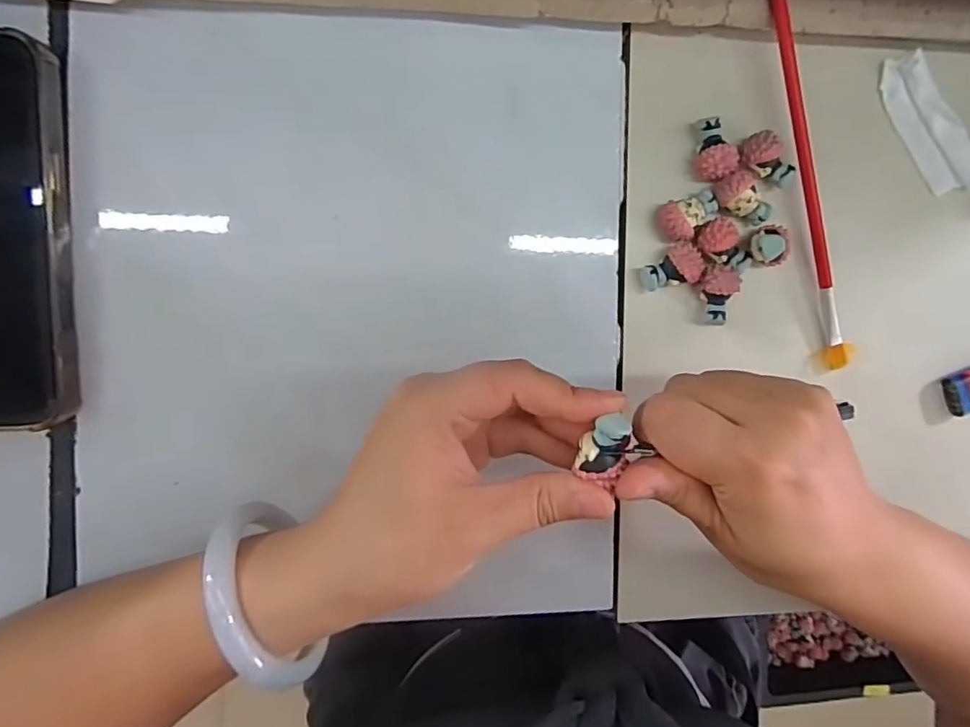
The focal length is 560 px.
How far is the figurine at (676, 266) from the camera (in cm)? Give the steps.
Endpoints: (639, 272), (706, 262)
Physical size ≈ 3.3 cm
Size in pixels = √((706 − 639)² + (272 − 262)²) = 68 px
Depth = focal length × physical size / size in pixels = 560 × 3.3 / 68 = 27.2 cm
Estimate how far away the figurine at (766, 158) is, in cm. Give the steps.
Endpoints: (751, 134), (781, 186)
Physical size ≈ 2.9 cm
Size in pixels = √((781 − 751)² + (186 − 134)²) = 60 px
Depth = focal length × physical size / size in pixels = 560 × 2.9 / 60 = 27.1 cm
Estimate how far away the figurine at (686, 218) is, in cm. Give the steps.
Endpoints: (656, 228), (718, 206)
Physical size ≈ 3.2 cm
Size in pixels = √((718 − 656)² + (228 − 206)²) = 66 px
Depth = focal length × physical size / size in pixels = 560 × 3.2 / 66 = 27.2 cm
